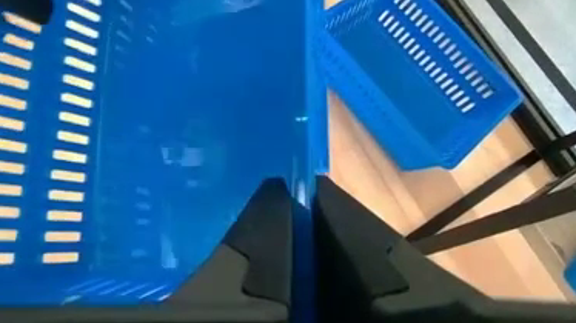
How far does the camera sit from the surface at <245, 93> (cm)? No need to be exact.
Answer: 19 centimeters.
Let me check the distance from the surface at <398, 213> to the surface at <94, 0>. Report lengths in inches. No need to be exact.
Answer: 12 inches.
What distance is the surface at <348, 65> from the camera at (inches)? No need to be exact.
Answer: 16 inches.
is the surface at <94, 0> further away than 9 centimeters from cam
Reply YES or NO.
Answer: YES.
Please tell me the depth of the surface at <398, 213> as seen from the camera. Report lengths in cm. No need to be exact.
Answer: 42 centimeters.
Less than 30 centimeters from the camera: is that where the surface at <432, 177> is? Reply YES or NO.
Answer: NO.
